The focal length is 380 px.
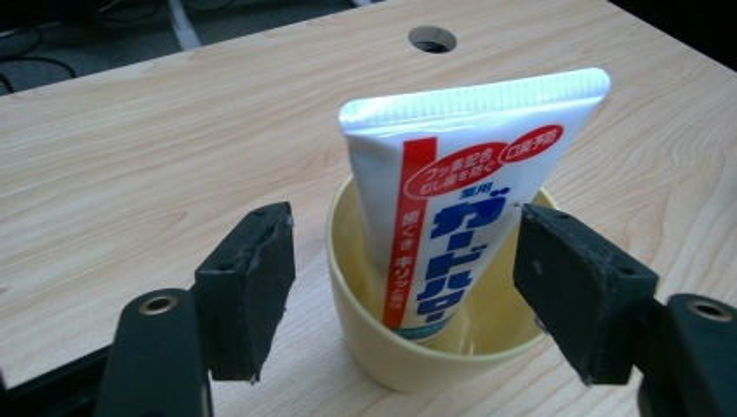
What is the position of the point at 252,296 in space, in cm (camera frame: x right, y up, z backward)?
(-2.3, -1.7, -7.3)

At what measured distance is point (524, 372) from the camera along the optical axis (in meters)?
0.20

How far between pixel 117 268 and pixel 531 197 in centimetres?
23.0

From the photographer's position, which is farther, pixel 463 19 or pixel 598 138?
pixel 463 19

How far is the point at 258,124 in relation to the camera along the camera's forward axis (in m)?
0.29

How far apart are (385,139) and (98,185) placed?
10.00 inches

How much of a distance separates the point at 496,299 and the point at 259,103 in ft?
0.77

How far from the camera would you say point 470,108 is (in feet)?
0.26

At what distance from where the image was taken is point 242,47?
1.146 ft

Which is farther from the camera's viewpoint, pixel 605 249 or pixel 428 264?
pixel 428 264

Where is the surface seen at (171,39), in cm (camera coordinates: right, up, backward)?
(-73.7, 63.4, -139.7)

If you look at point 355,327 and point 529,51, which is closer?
point 355,327

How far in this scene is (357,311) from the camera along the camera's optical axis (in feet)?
0.37

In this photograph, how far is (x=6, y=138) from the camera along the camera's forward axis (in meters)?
0.27

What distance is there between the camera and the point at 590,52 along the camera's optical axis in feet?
1.27

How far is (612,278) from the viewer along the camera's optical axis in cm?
6.7

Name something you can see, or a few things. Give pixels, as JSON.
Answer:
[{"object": "pale yellow ceramic mug", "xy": [435, 336]}]

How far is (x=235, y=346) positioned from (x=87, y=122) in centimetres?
29.6
